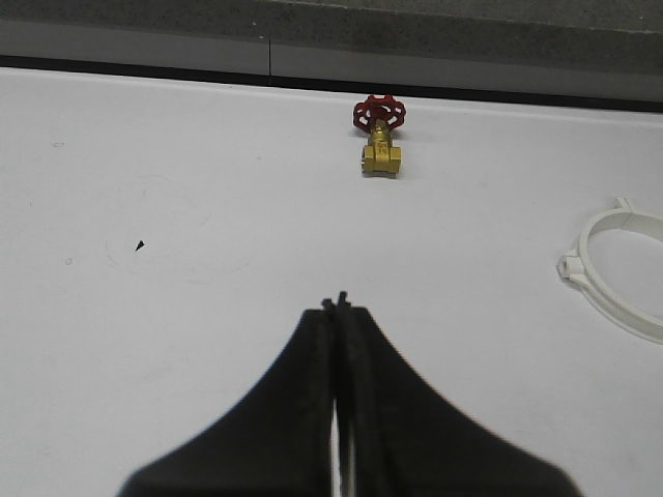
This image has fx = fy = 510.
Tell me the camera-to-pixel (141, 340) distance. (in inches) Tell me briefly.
Its depth is about 13.8 inches.
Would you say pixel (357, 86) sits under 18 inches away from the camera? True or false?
False.
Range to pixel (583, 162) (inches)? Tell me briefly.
The depth is 20.0 inches.
